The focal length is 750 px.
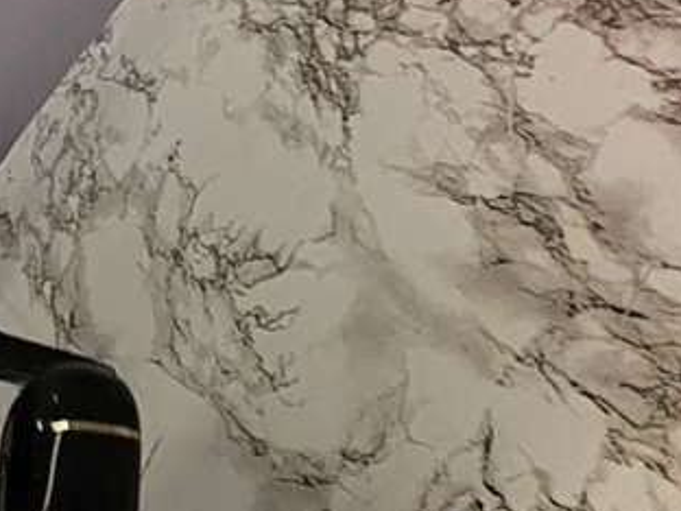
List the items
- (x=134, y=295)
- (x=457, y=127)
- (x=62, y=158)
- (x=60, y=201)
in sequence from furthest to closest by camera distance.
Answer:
(x=62, y=158) > (x=60, y=201) > (x=134, y=295) > (x=457, y=127)

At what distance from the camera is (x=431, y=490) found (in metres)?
0.236

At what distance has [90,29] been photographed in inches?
26.43

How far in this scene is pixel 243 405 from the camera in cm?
30.6

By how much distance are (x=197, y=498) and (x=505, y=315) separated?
0.148m

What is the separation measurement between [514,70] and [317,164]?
0.102m

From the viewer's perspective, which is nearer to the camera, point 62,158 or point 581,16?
point 581,16

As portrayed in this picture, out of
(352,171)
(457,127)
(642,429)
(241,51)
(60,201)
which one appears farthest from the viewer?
(60,201)

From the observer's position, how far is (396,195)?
0.305 meters

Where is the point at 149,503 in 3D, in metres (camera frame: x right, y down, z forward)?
(-0.083, 0.110, 0.314)

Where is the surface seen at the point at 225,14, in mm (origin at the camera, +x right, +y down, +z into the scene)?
(-71, -157, 468)

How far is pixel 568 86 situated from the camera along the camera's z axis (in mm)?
273

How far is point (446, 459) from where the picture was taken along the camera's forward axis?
0.239 m

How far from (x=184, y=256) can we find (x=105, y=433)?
0.837 feet

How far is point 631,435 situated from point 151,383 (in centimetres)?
22.9

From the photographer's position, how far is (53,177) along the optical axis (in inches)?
20.90

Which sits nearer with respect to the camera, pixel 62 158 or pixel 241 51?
pixel 241 51

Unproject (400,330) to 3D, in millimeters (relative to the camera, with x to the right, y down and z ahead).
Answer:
(22, 27, 274)

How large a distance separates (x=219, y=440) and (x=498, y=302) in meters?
0.132

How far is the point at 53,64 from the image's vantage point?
671 millimetres

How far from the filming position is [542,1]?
0.300m

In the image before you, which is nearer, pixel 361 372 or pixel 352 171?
pixel 361 372

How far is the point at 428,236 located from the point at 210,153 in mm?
166
